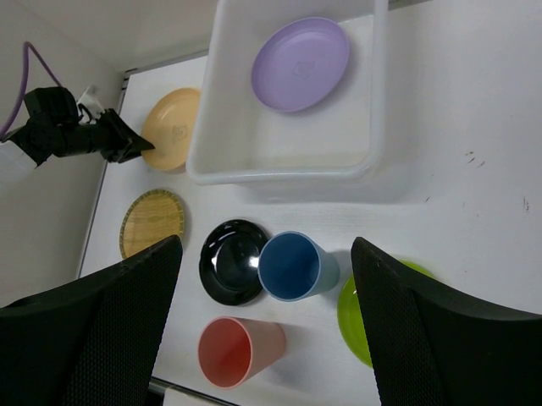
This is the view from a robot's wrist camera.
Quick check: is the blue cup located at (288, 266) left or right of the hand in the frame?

right

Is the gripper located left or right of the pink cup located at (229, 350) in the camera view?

right

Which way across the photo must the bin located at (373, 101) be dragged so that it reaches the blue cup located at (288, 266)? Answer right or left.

left

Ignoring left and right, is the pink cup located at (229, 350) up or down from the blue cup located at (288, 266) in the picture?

down

